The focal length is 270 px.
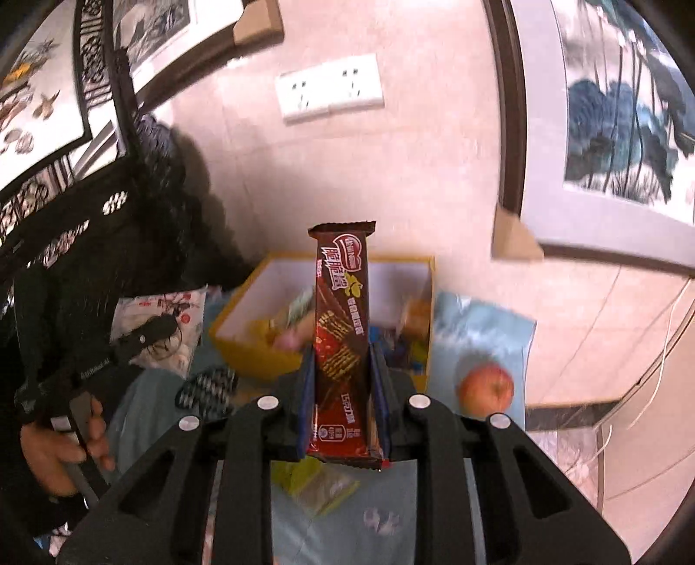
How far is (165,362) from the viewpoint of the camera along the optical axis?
186 mm

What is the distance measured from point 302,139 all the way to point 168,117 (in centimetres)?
35.2

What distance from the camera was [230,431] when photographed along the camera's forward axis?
0.062 metres

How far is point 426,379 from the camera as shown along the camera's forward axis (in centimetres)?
26.7

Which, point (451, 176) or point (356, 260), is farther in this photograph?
point (451, 176)

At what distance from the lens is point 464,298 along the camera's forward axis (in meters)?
0.473

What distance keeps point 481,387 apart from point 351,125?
0.414 meters

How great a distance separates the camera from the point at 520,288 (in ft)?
1.465

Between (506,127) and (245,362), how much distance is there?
1.667 ft

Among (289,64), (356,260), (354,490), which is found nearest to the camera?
(356,260)

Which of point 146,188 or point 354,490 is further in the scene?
point 146,188

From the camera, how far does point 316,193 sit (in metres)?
0.459

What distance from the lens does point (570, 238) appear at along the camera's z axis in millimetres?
316

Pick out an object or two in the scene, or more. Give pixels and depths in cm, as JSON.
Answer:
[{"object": "dark red wafer bar", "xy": [341, 330], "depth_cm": 11.6}, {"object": "apple", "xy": [487, 389], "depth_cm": 28.2}]

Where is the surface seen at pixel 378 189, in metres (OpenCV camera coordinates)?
(0.056, -0.158, 0.421)

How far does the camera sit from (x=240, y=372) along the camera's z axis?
0.419m

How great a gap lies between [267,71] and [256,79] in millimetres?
27

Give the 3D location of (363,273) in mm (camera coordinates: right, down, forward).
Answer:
(9, -5, 125)
